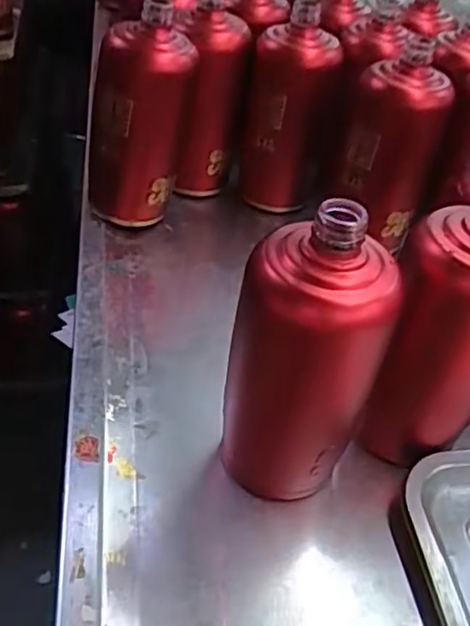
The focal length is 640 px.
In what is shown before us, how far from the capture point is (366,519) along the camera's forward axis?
0.40 meters

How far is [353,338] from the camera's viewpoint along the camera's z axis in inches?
12.51

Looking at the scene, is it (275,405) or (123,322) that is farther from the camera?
(123,322)

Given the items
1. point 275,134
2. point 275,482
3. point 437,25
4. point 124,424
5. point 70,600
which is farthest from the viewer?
point 437,25

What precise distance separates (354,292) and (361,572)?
17.7 cm

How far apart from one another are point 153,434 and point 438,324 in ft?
0.66

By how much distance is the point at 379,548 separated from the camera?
39.0cm

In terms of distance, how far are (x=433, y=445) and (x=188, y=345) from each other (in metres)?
0.20

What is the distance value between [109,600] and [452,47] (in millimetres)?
601

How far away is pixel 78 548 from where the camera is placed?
1.179ft

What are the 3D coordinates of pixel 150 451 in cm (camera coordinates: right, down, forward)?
(-5.6, 9.3, 42.3)

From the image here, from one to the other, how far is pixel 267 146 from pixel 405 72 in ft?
0.48

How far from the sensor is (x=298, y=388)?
13.65 inches

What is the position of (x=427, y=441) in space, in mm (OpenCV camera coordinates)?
(125, 84, 414)

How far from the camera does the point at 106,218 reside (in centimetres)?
59.6

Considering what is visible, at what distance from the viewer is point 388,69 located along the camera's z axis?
57.1 cm

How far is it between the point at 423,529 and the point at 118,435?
20.3 centimetres

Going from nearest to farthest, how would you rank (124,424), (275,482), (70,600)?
(70,600), (275,482), (124,424)

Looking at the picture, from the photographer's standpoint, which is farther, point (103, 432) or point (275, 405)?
point (103, 432)

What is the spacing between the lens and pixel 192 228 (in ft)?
2.10

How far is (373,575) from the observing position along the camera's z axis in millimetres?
374

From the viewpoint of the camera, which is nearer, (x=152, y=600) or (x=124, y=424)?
(x=152, y=600)

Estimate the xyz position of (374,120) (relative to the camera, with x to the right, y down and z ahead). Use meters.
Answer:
(0.119, -0.164, 0.553)
